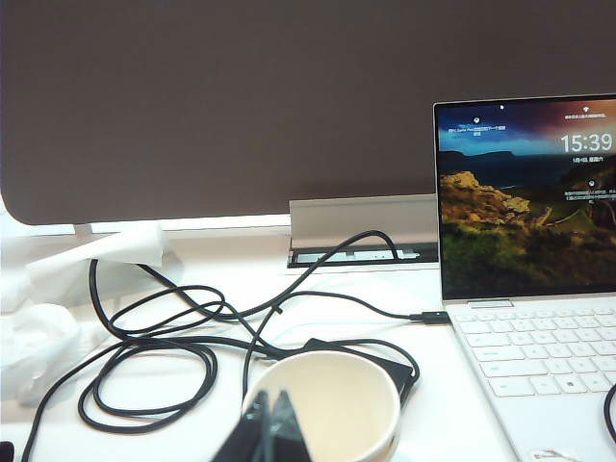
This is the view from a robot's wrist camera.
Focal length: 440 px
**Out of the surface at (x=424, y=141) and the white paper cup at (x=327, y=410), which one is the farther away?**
The surface at (x=424, y=141)

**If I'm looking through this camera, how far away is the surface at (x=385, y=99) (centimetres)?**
57.3 cm

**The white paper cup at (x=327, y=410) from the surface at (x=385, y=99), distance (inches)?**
17.5 in

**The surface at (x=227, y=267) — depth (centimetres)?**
54.7 cm

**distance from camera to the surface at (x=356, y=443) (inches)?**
8.4 in

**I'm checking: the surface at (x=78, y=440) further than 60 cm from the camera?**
No

